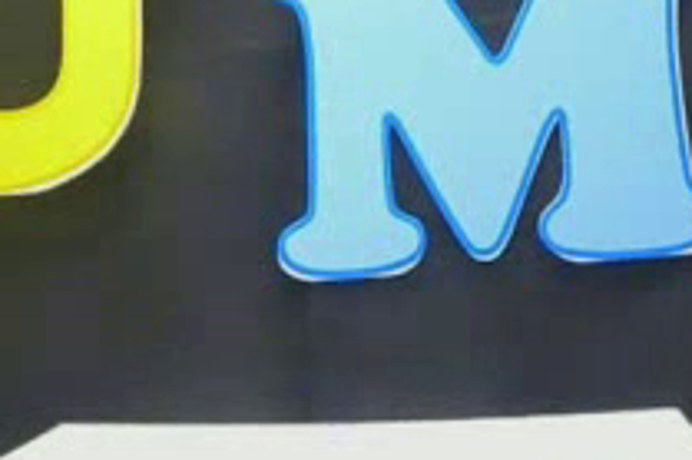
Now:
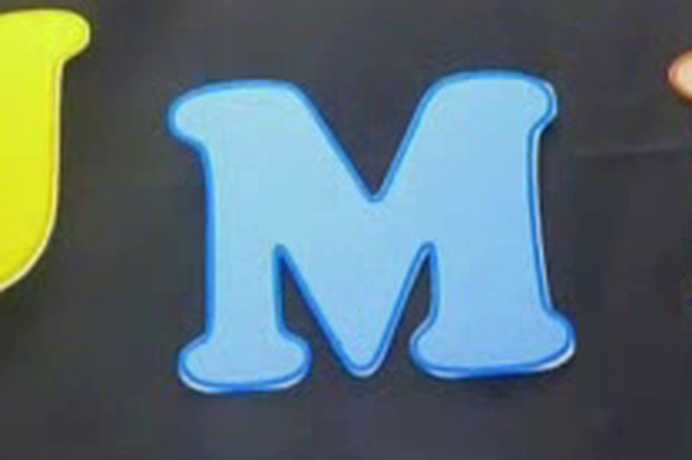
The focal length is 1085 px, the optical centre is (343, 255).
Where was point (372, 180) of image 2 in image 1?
[492, 40]
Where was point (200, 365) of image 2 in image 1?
[302, 251]
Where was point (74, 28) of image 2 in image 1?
out of view
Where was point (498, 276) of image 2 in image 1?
[635, 147]
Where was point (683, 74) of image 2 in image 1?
out of view
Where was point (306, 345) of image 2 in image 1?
[421, 226]
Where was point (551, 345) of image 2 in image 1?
out of view
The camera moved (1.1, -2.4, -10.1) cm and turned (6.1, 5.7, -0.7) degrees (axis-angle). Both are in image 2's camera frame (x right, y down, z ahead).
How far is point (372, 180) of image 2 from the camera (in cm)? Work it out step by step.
In image 1: (492, 40)
Lens distortion: too large to triangulate
Depth by eye ≈ 93.9 cm
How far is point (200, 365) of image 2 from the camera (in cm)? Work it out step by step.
In image 1: (302, 251)
Lens distortion: too large to triangulate
Depth by eye ≈ 91.2 cm
